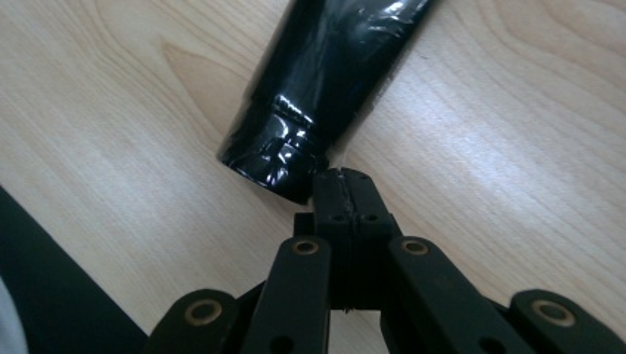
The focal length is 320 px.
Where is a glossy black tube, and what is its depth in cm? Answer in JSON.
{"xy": [341, 40], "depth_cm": 10.3}
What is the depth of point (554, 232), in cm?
12.7
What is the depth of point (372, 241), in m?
0.076
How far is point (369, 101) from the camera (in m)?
0.111
